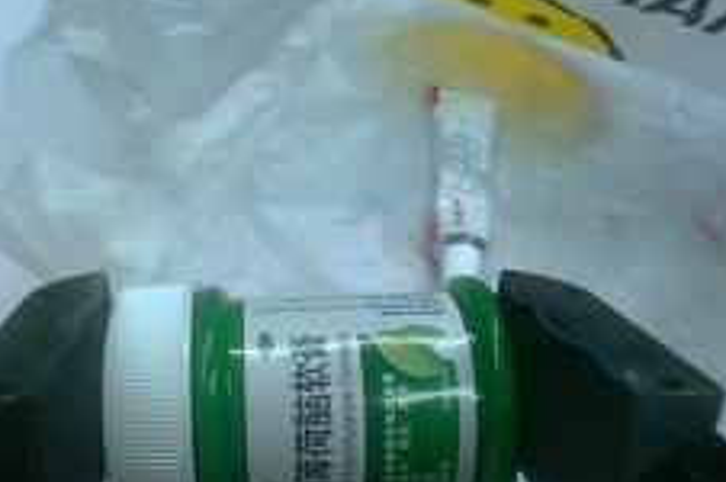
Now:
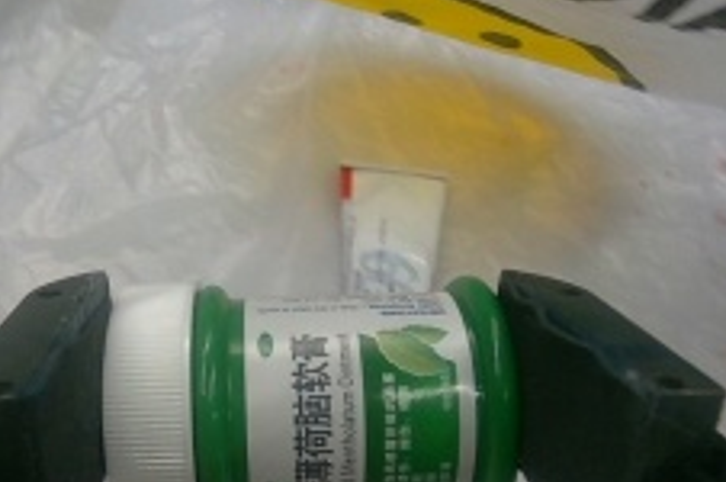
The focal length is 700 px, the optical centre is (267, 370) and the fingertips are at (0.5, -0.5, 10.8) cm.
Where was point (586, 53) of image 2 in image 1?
[588, 29]
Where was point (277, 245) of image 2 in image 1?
[390, 127]
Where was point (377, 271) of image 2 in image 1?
[458, 144]
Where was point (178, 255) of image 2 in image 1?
[331, 127]
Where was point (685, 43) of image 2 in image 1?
[645, 21]
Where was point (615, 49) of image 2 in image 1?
[605, 24]
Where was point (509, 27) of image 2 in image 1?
[542, 8]
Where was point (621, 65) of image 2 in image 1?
[609, 38]
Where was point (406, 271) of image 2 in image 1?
[476, 146]
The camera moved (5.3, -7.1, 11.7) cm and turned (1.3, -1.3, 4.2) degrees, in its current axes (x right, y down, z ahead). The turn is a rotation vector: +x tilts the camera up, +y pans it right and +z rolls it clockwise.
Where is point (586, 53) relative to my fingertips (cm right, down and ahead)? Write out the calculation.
In image 1: (588, 29)
Lens distortion: too large to triangulate
Depth ≈ 16.8 cm
Right of the camera = (x − centre x) × depth / focal length = (586 − 267) × 16.8 / 700 = 7.7 cm
Down from the camera = (y − centre y) × depth / focal length = (53 − 370) × 16.8 / 700 = -7.6 cm
Offset = (right, down, depth) − fingertips = (7.7, -7.6, 16.8) − (0.5, -0.5, 10.8) = (7.2, -7.1, 6.0) cm
Between the fingers? no
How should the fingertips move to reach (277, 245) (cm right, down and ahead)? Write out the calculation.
In image 1: (390, 127)
Lens distortion: small
Without the rotation = (390, 127) rotated by (-1.3, 1.3, -4.2) degrees = (388, 135)
Shift in x = 388 − 277 = 111 px
Pixels from centre = 388 − 267 = 121 px
Depth = (focal length × move right − pixels from centre × move ahead) / shift = (700 × 5.3 − 121 × 11.7) / 111 = (3710 − 1415.7) / 111 = 2294.3 / 111 = 20.7 cm
Right of the camera = (x − centre x) × depth / focal length = (277 − 267) × 20.7 / 700 = 0.3 cm
Down from the camera = (y − centre y) × depth / focal length = (245 − 370) × 20.7 / 700 = -3.7 cm
Offset = (right, down, depth) − fingertips = (0.3, -3.7, 20.7) − (0.5, -0.5, 10.8) = (-0.2, -3.2, 9.9) cm
Between the fingers? no
